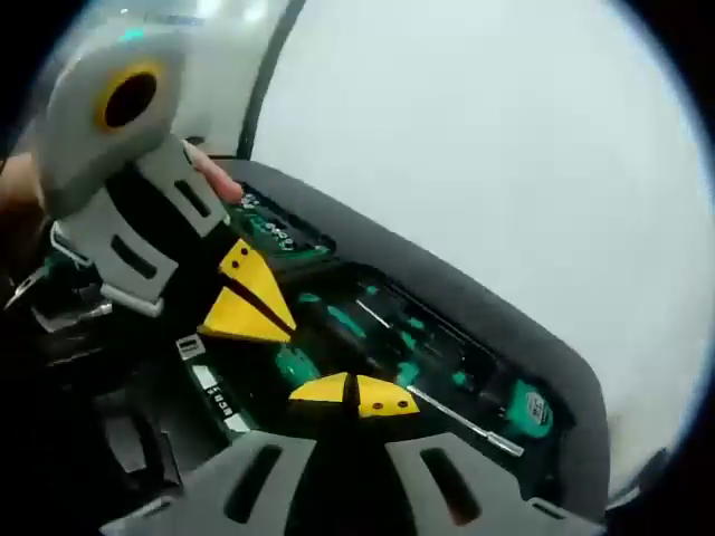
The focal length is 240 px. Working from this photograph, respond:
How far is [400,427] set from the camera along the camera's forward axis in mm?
62

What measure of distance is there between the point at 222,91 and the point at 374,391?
978 mm

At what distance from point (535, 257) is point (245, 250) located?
434 mm

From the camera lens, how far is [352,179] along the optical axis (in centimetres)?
53.4

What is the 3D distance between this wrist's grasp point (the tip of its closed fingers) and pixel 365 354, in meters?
0.02

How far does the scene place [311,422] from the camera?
64 millimetres

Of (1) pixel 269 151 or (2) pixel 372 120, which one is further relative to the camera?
(1) pixel 269 151

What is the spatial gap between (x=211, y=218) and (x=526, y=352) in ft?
1.09

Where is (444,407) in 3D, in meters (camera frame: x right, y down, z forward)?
(0.056, 0.089, 0.123)

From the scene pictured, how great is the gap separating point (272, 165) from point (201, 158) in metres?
0.70

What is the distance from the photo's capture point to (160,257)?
7.4cm

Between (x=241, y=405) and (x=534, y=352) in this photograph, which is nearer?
(x=241, y=405)

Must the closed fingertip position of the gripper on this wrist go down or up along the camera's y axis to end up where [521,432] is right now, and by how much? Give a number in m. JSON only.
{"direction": "down", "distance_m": 0.062}

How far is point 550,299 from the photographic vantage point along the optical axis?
0.32 metres

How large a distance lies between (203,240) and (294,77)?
77.8cm

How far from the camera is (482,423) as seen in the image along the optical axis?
113 millimetres

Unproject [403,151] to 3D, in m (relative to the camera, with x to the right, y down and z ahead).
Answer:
(0.100, -0.238, 0.440)

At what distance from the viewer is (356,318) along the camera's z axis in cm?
17.7

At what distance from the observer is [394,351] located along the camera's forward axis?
0.16 metres

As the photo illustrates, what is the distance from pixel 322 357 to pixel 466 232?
0.37 m

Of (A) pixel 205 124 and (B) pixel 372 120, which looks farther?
(A) pixel 205 124

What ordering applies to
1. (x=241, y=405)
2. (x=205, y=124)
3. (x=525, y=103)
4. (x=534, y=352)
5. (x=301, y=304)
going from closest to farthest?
(x=241, y=405), (x=301, y=304), (x=534, y=352), (x=525, y=103), (x=205, y=124)

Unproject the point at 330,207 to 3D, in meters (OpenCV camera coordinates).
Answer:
(-0.052, -0.123, 0.475)

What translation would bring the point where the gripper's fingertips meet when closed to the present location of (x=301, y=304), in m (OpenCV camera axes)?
(-0.051, -0.027, 0.043)

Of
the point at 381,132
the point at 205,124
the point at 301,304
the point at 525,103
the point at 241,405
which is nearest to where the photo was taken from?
the point at 241,405

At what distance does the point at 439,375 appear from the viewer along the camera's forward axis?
0.484ft

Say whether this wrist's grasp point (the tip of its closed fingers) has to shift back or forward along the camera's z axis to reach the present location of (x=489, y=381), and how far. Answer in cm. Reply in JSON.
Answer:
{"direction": "forward", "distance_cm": 2.3}
